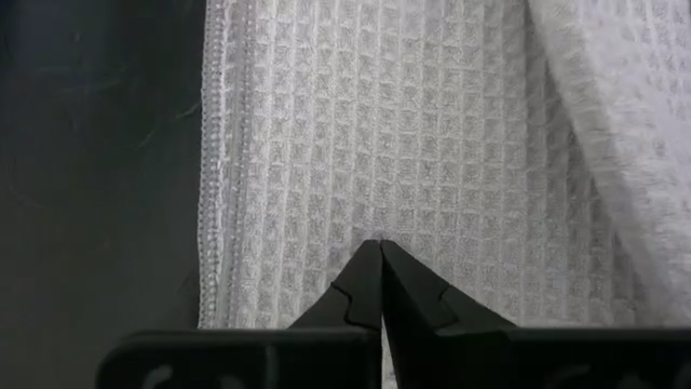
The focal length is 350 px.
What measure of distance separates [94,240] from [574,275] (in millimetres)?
162

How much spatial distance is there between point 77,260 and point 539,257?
154mm

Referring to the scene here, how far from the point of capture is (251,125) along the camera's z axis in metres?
0.12

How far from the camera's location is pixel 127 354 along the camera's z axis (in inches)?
1.38

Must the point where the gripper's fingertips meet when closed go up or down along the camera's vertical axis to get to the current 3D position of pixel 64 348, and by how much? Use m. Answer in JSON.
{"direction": "down", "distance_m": 0.028}

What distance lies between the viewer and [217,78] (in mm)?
115

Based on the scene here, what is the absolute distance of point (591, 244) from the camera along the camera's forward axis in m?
0.12

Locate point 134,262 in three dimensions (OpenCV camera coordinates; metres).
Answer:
(-0.069, 0.021, 0.111)

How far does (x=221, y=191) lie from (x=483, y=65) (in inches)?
4.02

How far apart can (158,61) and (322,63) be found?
0.05 meters

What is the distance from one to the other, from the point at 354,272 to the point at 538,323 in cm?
7.9

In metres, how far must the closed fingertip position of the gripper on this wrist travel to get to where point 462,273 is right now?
0.03

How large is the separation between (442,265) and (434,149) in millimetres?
40

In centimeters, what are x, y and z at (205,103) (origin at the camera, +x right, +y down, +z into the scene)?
(-4.7, -3.1, 11.4)

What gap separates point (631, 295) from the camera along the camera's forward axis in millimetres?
123

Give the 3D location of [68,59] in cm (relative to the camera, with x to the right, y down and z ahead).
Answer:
(-9.1, -4.5, 11.3)

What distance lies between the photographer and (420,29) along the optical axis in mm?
124

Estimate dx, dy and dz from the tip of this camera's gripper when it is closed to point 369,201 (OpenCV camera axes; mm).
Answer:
(-3, -18, 10)

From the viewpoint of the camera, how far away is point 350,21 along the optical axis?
121 millimetres

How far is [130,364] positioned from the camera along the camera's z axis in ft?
0.12

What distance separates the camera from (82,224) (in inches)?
4.31

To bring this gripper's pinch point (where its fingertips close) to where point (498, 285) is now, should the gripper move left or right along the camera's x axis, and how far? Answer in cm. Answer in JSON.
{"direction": "right", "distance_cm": 4.2}
